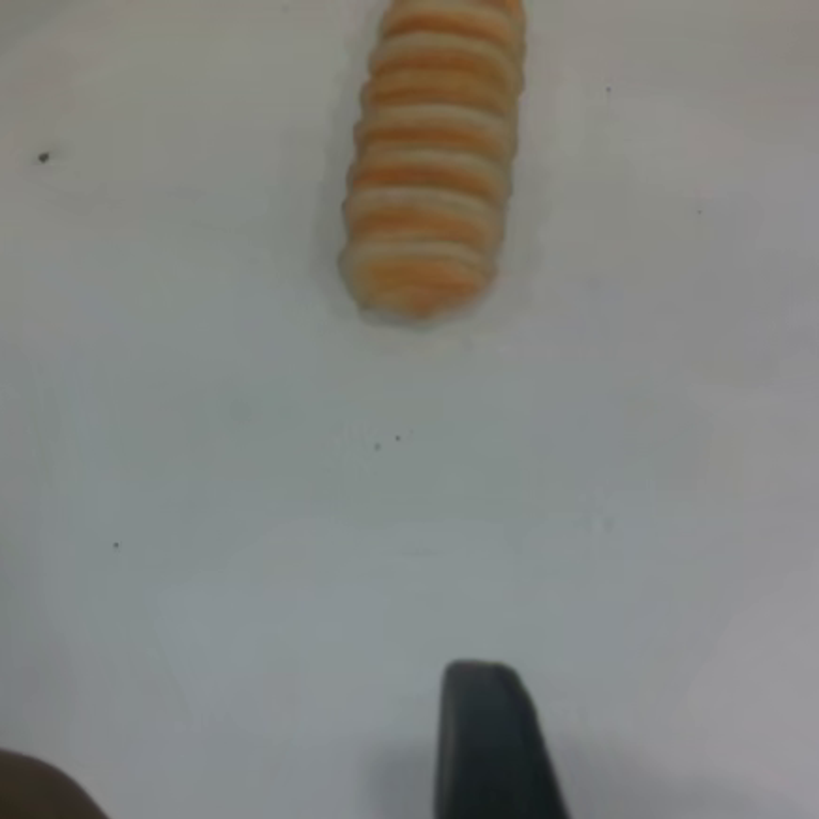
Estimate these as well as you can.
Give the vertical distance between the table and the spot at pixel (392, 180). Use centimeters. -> around 3.8 cm
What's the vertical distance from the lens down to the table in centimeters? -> around 44.3 cm
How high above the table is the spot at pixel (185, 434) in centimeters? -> around 0.0 cm
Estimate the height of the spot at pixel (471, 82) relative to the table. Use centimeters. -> around 4.0 cm
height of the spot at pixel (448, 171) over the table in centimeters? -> around 4.1 cm
